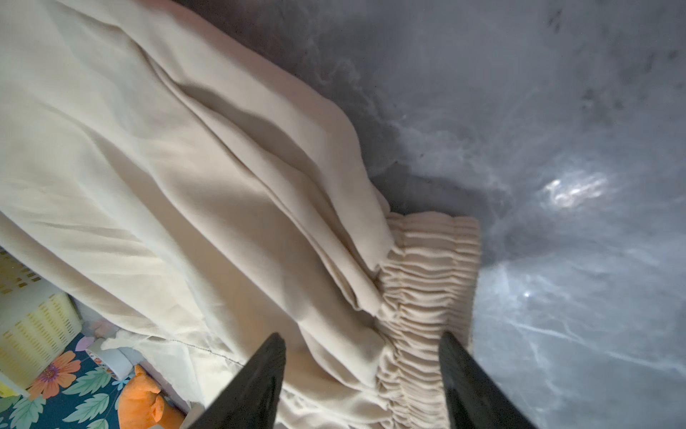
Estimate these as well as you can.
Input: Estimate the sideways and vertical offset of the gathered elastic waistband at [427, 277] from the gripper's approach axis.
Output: It's 2.7 centimeters right and 2.5 centimeters up in the gripper's frame.
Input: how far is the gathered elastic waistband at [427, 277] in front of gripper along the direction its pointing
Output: 0.8 centimeters.
